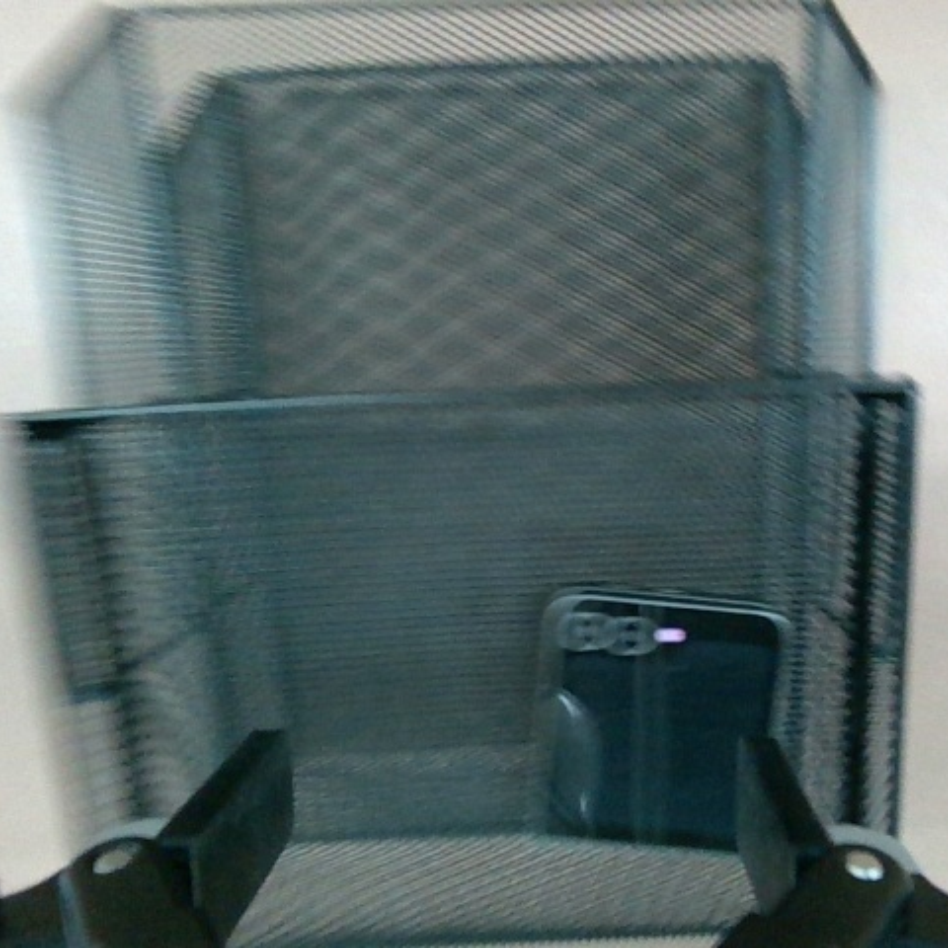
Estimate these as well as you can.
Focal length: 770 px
how wide would u say the phone at (666, 676) is
Tell me briefly. -> My estimate is 6.6 cm.
